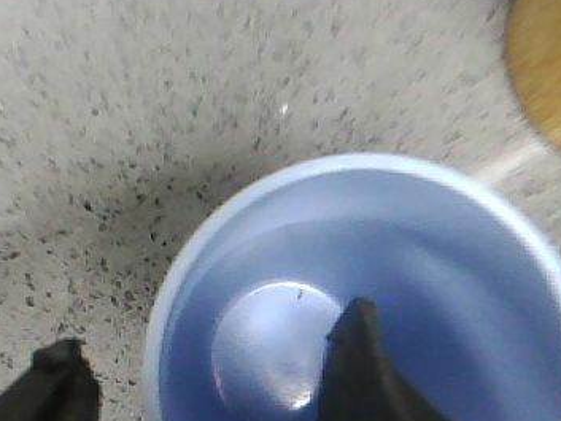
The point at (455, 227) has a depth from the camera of 6.0 inches.
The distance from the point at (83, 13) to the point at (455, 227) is 5.9 inches.
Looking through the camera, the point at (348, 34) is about 10.1 inches away.
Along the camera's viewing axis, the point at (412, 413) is 3.8 inches out.
